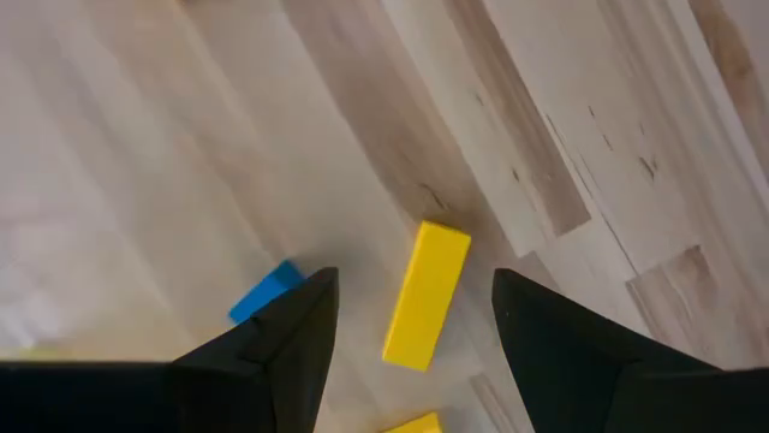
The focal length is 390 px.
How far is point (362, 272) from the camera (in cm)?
20.8
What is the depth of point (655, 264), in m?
0.205
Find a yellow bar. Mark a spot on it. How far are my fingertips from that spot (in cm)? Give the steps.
Where the fingertips would meet: pixel (423, 288), depth ≈ 11.0 cm
Yellow bar: pixel (427, 295), depth ≈ 19.2 cm
Ahead = object depth − fingertip depth = 19.2 − 11.0 = 8.2 cm
Right of the fingertips ≈ 1.0 cm
Down from the fingertips ≈ 1.8 cm
Distance = √(ahead² + right² + down²) = √(8.2² + 1.0² + 1.8²) = 8.5 cm
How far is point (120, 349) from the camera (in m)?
0.216
